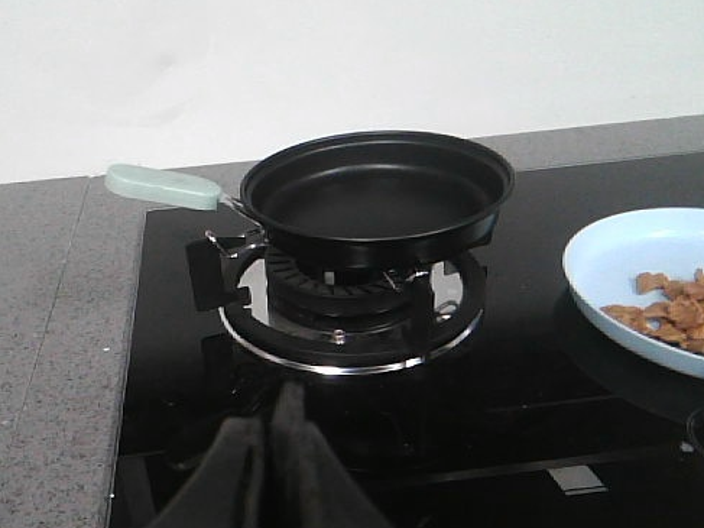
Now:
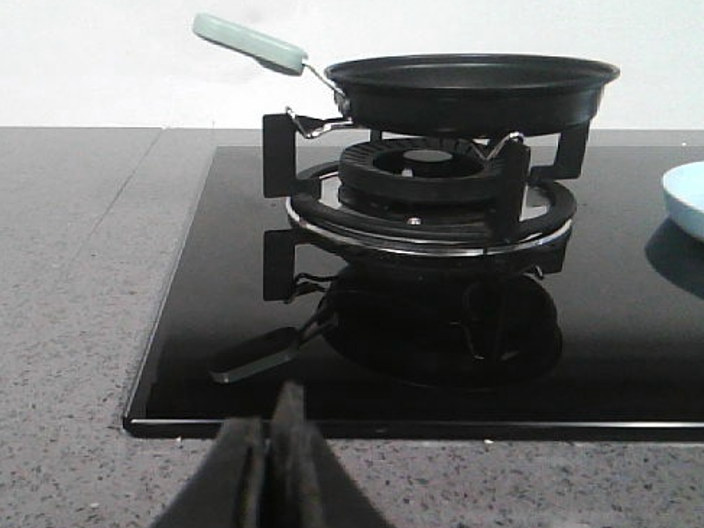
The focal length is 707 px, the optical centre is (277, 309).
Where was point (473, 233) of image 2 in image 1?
[392, 351]
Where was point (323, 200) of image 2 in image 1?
[253, 306]
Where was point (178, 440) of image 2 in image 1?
out of view
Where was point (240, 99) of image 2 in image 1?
[165, 141]
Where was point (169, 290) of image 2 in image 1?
[117, 450]
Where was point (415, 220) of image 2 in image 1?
[340, 335]
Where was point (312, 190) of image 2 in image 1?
[242, 297]
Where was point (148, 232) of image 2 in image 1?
[90, 355]
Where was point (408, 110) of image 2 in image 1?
[320, 259]
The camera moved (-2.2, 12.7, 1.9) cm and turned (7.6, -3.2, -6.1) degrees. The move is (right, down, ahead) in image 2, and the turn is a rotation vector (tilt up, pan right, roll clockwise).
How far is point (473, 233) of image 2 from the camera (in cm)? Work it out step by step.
In image 1: (392, 351)
Lens distortion: small
Corrected for the turn = (392, 351) rotated by (-7.6, 3.2, 6.1) degrees = (425, 462)
Shift in y = 462 − 233 = 229 px
Pixels from centre = 462 − 309 = 153 px
Depth = (focal length × move down − pixels from centre × move ahead) / shift = (707 × 12.7 − 153 × 1.9) / 229 = (8978.9 − 290.7) / 229 = 8688.2 / 229 = 37.9 cm
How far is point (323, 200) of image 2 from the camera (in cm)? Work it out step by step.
In image 1: (253, 306)
Lens distortion: small
Corrected for the turn = (253, 306) rotated by (-7.6, 3.2, 6.1) degrees = (288, 400)
Shift in y = 400 − 200 = 200 px
Pixels from centre = 400 − 309 = 91 px
Depth = (focal length × move down − pixels from centre × move ahead) / shift = (707 × 12.7 − 91 × 1.9) / 200 = (8978.9 − 172.9) / 200 = 8806 / 200 = 44.0 cm
